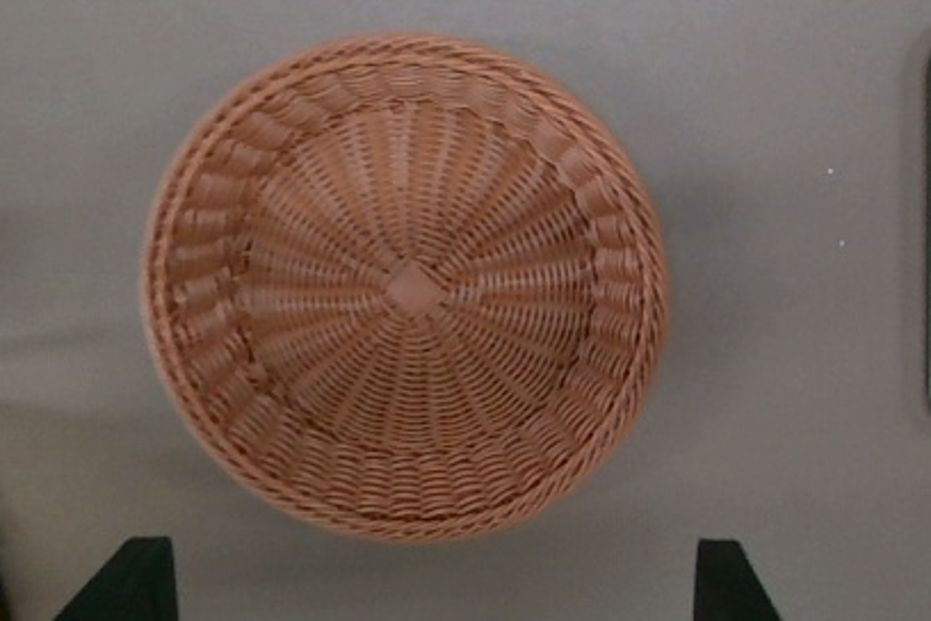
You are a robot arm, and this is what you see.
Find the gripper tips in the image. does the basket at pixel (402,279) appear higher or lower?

Higher

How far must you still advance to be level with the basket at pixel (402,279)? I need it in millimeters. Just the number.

373

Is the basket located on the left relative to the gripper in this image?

Yes

